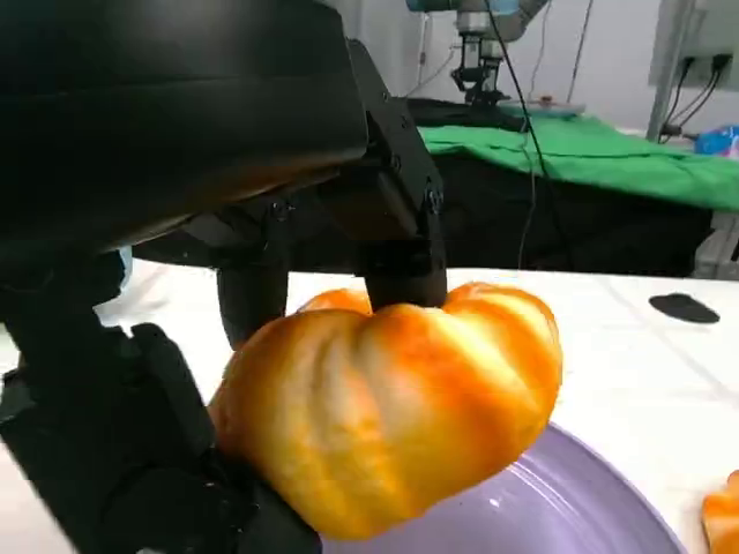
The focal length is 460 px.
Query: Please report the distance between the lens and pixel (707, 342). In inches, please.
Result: 15.8 in
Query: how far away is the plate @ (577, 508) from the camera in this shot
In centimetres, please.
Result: 20.7 cm
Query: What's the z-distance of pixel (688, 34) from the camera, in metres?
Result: 1.061 m
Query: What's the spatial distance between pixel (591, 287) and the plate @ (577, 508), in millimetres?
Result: 338 mm
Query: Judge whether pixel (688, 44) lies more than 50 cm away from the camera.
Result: yes
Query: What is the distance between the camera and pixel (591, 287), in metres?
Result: 0.497 m
